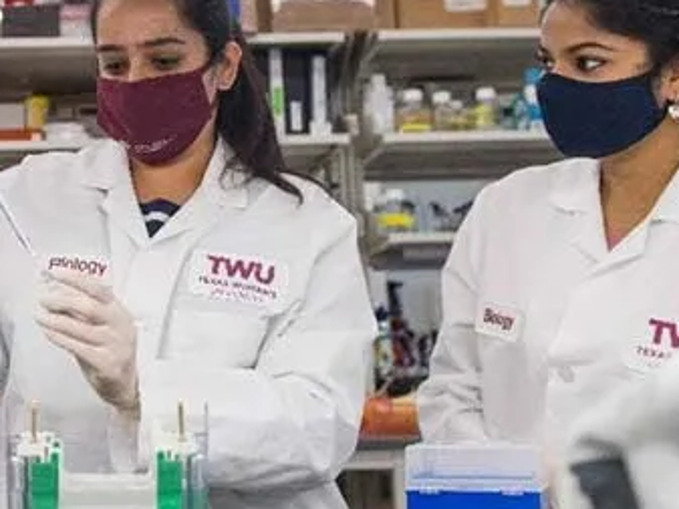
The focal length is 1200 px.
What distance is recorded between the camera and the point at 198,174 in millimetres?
1890

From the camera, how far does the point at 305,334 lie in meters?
1.68

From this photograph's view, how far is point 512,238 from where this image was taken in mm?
2010

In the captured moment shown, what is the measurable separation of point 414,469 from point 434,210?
3.00 meters

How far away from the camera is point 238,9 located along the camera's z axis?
3888 mm

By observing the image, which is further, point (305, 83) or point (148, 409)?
point (305, 83)

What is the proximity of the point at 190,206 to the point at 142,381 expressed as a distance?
429 mm

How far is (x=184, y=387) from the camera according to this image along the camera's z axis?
142 cm

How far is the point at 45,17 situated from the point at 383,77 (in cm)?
121

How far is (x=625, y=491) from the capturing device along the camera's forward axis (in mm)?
518

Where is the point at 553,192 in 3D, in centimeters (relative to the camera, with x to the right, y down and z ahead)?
(33, -10, 203)

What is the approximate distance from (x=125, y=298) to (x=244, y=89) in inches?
15.7

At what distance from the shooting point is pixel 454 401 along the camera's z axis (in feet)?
6.41

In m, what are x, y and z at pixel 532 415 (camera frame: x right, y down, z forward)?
(0.28, 0.24, 1.89)

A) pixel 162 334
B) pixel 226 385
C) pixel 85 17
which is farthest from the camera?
pixel 85 17

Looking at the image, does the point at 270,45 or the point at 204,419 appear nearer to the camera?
the point at 204,419

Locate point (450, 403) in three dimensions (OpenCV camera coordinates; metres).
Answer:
(0.17, 0.23, 1.95)

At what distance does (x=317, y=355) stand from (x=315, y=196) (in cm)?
34

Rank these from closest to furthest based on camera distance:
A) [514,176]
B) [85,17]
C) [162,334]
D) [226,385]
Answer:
[226,385] < [162,334] < [514,176] < [85,17]

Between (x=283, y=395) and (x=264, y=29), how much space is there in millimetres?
2688

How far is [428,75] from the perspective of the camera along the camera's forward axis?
179 inches

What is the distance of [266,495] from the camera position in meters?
1.59

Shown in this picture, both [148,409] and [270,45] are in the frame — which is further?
[270,45]
